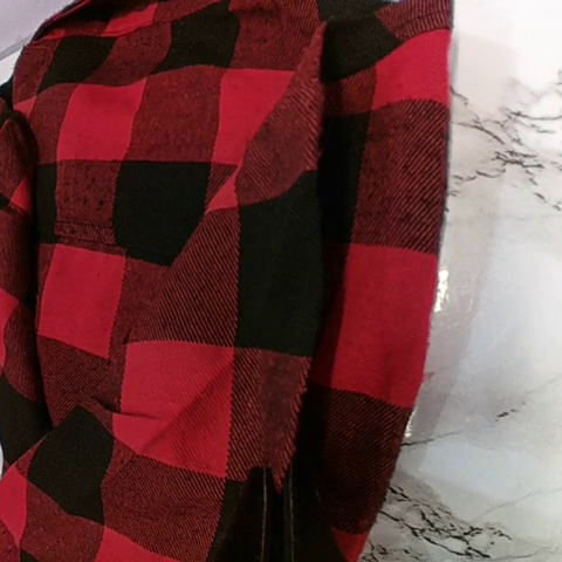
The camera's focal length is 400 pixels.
**Question:** How much more forward travel do the fingers need to be level with the plaid cloth at [194, 264] in cm? Number only.
**Answer:** 4.7

**Question:** For pointing straight at the plaid cloth at [194, 264], is the needed shift up or down in the camera frame?
**Answer:** up

**Question:** Is the plaid cloth at [194, 264] to your left, gripper-wise? Write 1 for yes and 0 for no.
**Answer:** 1

